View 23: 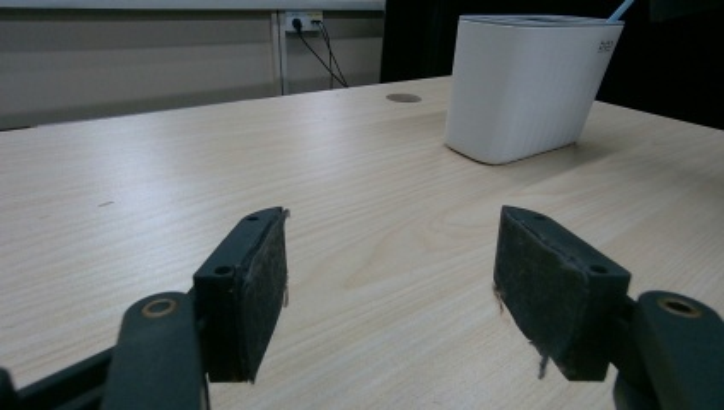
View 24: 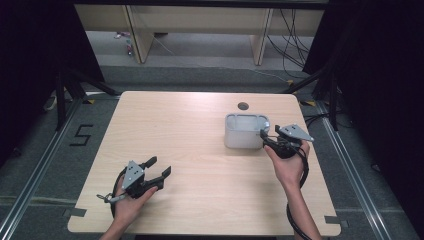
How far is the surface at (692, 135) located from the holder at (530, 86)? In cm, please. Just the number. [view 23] 27.3
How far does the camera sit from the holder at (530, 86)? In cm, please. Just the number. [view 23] 28.5
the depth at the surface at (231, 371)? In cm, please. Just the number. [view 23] 7.1
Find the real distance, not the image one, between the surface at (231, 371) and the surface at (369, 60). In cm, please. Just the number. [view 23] 181.1
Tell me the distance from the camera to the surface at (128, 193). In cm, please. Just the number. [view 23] 25.1
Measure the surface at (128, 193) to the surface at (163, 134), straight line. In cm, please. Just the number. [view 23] 11.9
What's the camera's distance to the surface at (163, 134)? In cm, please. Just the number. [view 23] 35.0
